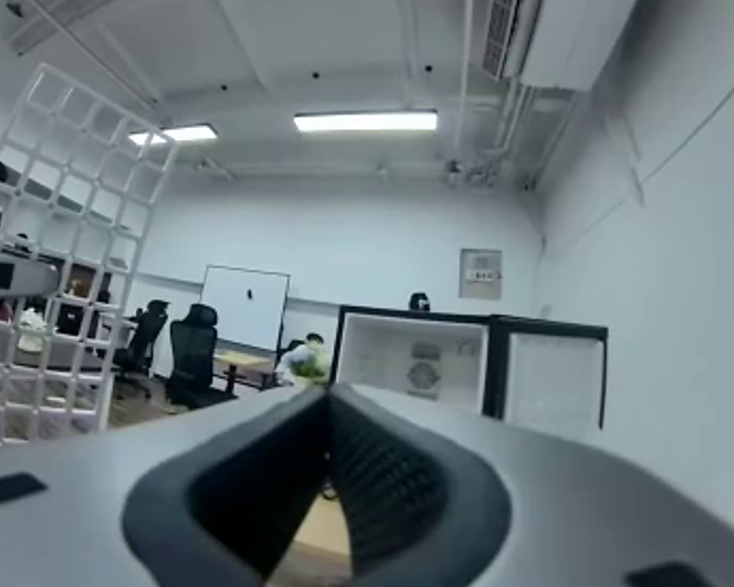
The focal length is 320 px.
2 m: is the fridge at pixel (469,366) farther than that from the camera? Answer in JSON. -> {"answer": false}
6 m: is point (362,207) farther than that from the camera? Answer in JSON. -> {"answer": false}
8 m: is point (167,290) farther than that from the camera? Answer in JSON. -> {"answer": false}
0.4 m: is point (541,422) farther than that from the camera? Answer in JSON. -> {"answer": true}
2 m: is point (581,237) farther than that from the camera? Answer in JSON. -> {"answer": true}
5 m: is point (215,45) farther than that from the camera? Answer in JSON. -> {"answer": false}
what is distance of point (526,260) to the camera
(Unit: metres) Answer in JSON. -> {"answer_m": 3.45}
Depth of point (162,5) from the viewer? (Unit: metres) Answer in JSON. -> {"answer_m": 1.69}
